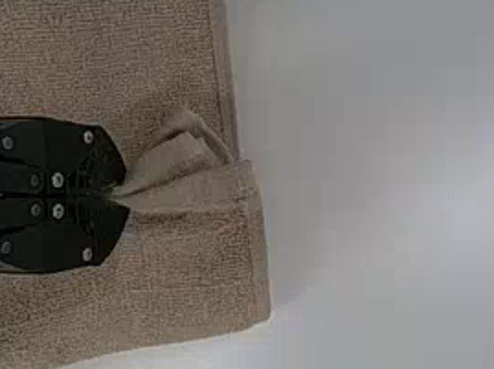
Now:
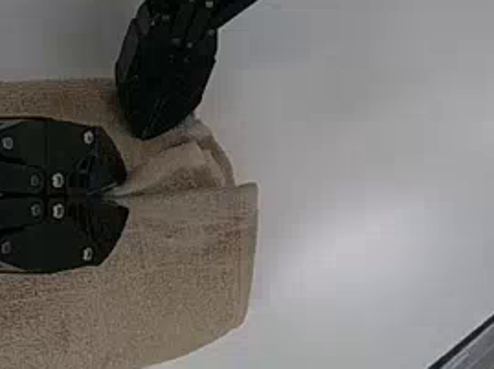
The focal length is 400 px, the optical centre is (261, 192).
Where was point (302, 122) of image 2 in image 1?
out of view
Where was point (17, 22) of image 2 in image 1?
out of view
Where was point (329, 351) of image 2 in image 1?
[479, 240]
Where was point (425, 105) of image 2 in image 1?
out of view
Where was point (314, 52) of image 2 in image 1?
out of view
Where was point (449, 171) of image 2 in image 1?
out of view
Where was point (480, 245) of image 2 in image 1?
out of view
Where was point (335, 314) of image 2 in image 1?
[483, 185]
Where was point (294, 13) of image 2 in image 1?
out of view
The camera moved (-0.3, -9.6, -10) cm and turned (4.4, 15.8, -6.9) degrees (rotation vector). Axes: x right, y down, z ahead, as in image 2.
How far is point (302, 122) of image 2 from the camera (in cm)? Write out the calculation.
In image 1: out of view, so can't triangulate
Depth by eye ≈ 35.6 cm
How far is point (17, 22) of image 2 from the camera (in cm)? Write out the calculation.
In image 1: out of view, so can't triangulate
Depth by eye ≈ 24.8 cm
